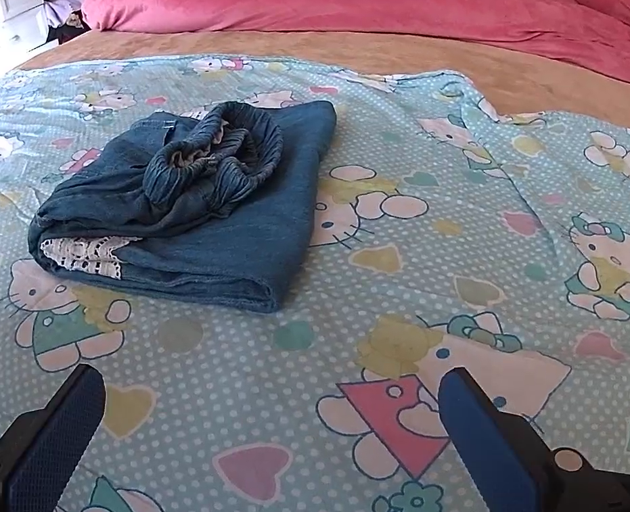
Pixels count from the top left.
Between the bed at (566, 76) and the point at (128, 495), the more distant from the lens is the bed at (566, 76).
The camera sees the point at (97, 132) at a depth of 42.1 centimeters.
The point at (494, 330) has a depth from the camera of 20.8 centimeters.
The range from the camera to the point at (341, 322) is 21.6 centimeters.
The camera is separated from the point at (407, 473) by 15.4 centimeters.
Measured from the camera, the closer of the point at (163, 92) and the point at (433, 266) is the point at (433, 266).
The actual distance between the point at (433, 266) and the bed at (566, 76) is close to 58.7 centimeters.
